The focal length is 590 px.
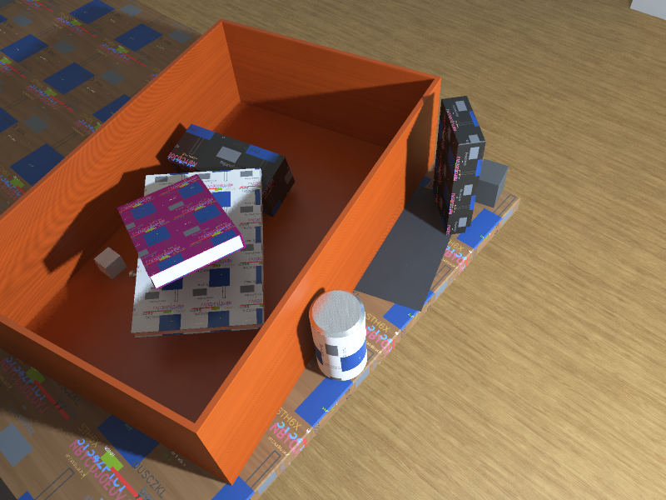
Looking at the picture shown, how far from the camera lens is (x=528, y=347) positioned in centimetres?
180.7

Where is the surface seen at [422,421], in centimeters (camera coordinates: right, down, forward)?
(25.5, 48.7, 169.0)

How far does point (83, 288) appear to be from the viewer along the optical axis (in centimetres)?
88.7

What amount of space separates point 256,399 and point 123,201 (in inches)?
17.35

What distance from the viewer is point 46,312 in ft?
2.842

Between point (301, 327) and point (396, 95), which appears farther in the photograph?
point (396, 95)

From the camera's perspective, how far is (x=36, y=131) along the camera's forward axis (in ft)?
3.689

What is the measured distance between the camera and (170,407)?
76.2 centimetres

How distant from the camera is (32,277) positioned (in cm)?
83.2

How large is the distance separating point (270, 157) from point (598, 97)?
6.698ft

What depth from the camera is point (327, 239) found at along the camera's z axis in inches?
27.54

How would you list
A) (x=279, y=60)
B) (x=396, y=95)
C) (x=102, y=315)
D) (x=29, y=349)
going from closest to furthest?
1. (x=29, y=349)
2. (x=102, y=315)
3. (x=396, y=95)
4. (x=279, y=60)

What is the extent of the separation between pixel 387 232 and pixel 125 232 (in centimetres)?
41.8

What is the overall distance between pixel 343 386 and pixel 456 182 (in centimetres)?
31.5

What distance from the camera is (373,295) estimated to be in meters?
0.849

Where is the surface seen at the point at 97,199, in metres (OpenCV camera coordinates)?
(-0.353, -0.076, 0.892)

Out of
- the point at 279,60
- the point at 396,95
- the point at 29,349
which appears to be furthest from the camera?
the point at 279,60

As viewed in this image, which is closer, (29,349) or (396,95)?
(29,349)

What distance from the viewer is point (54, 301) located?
87.7cm

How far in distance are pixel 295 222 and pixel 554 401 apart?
1.134m

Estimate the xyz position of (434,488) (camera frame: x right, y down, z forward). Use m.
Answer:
(0.271, 0.634, 1.576)

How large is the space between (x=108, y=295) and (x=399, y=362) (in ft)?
3.627

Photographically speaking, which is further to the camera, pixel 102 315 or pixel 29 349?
pixel 102 315
